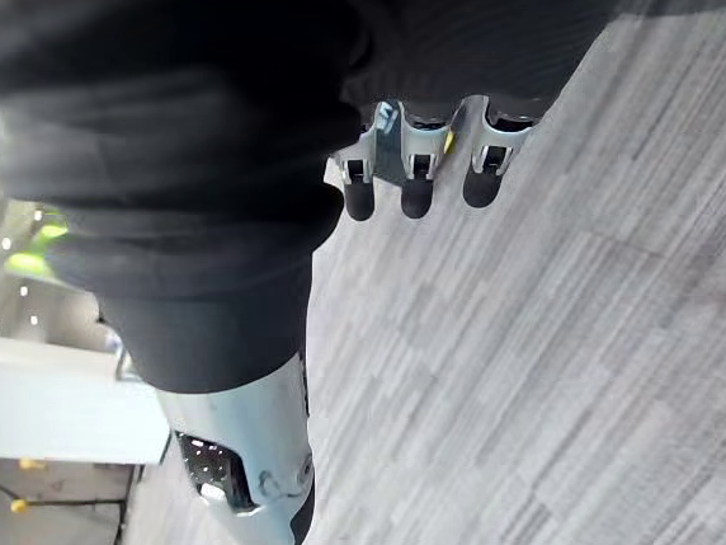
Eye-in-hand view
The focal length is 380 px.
| deeper object, point (533, 527) vs point (375, 471) | point (375, 471) |
| distance camera to point (509, 497) (cm) | 69.6 |
| point (645, 287) distance to camera (cm) | 60.5 |
| point (402, 543) to point (418, 464) dist (cm) | 18.4 |
| 3D distance between point (617, 203) and point (375, 471) (cm) | 86.3 |
